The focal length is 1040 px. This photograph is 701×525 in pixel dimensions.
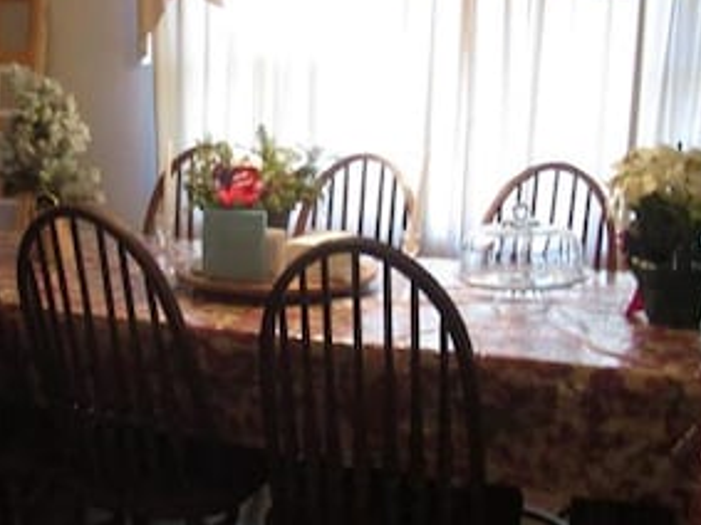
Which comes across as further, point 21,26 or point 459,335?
point 21,26

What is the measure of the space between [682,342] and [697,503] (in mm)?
361

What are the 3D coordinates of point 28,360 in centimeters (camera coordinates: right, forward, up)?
(-75, 237, -23)

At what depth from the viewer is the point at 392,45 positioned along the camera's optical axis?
158 inches

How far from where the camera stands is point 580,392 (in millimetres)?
1938

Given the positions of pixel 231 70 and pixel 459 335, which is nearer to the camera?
pixel 459 335

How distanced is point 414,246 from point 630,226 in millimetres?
1087

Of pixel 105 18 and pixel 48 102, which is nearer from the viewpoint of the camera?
pixel 48 102

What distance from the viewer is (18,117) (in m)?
2.68

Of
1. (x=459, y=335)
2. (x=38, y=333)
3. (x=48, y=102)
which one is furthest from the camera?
(x=48, y=102)

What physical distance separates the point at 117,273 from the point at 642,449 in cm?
137

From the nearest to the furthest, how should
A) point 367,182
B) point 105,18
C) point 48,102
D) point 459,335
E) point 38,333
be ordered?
point 459,335
point 38,333
point 48,102
point 367,182
point 105,18

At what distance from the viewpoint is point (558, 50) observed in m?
3.85

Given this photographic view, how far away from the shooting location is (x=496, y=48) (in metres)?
3.90

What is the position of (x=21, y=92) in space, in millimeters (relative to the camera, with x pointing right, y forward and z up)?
(-869, 2665, 449)

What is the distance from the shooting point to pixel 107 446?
2.22m

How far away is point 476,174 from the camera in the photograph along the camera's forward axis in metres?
3.98

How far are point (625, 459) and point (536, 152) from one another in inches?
83.4

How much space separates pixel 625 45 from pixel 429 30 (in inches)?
27.4

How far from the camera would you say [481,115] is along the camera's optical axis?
13.0ft

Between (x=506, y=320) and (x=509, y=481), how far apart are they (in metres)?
0.39

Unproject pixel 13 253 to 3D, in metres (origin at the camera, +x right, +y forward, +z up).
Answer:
(-0.97, 2.91, 0.02)

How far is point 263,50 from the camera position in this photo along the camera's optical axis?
13.6 feet
